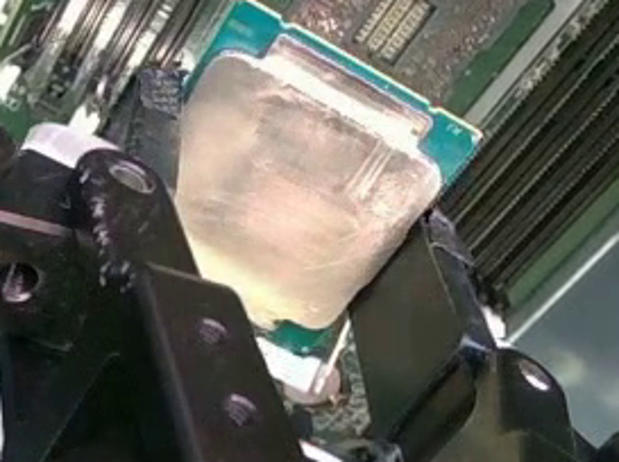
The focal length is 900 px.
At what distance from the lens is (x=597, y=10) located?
24.0cm

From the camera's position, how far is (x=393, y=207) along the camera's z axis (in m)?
0.147

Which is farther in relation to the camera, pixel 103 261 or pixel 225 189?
pixel 225 189

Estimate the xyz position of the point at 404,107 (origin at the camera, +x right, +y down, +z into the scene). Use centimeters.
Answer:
(1.5, -1.9, 14.2)

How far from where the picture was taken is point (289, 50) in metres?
0.136

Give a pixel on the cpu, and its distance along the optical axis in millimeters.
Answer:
(295, 191), 144 millimeters

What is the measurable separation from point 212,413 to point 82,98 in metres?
0.172

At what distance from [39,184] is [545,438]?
6.7cm

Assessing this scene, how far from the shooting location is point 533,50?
242 mm

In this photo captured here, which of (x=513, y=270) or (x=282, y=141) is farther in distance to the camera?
(x=513, y=270)

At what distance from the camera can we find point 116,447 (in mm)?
76

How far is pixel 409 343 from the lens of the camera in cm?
13.9

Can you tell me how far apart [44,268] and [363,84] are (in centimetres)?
6.0

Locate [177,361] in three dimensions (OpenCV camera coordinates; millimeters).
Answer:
(-12, 12, 79)

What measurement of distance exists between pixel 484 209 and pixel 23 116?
135mm

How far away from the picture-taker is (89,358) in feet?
0.305

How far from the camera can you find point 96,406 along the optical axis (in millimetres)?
89
